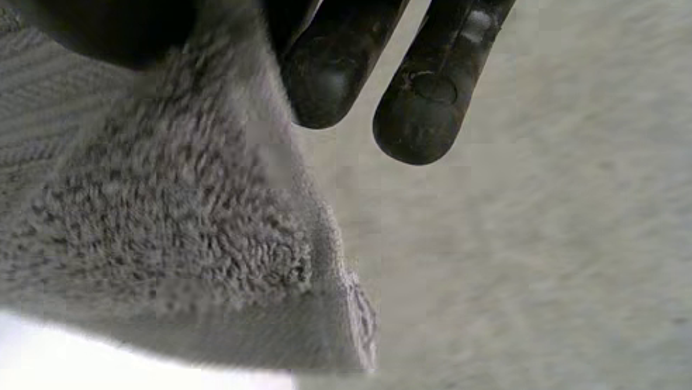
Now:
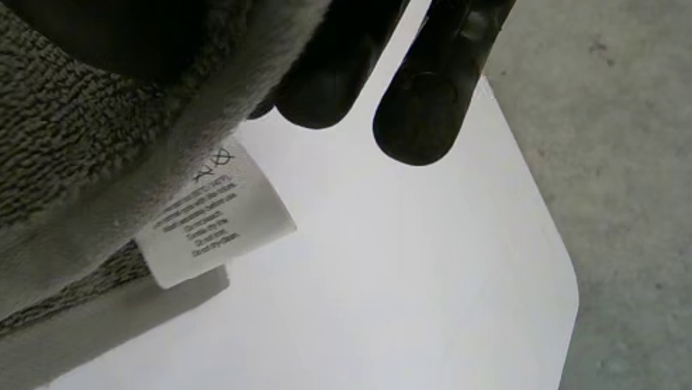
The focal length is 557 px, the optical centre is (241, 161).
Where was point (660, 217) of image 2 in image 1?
[359, 376]
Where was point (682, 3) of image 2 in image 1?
[377, 228]
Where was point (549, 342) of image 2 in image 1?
out of view
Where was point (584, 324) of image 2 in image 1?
out of view
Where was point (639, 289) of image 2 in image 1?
out of view
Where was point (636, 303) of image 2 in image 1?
out of view
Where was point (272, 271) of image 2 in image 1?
out of view
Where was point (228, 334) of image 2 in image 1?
out of view
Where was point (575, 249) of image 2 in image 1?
out of view
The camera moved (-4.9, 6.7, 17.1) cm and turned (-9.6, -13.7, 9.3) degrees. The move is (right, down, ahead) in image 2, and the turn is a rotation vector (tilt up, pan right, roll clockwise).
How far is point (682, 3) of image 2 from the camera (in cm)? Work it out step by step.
In image 1: (377, 228)
Lens distortion: too large to triangulate
Depth by eye: about 48.9 cm
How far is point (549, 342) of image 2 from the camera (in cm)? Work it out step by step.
In image 1: out of view, so can't triangulate
Depth by eye: about 48.2 cm
